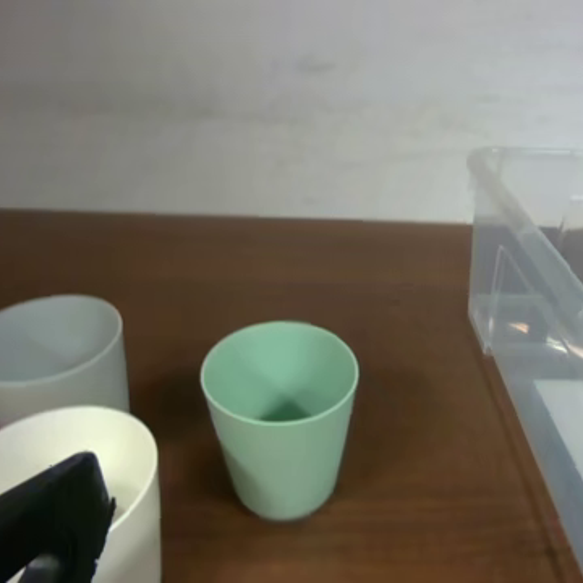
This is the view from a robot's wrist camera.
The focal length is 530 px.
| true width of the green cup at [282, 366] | 6.6 cm |
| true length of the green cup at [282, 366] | 10.3 cm |
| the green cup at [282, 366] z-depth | 30.2 cm |
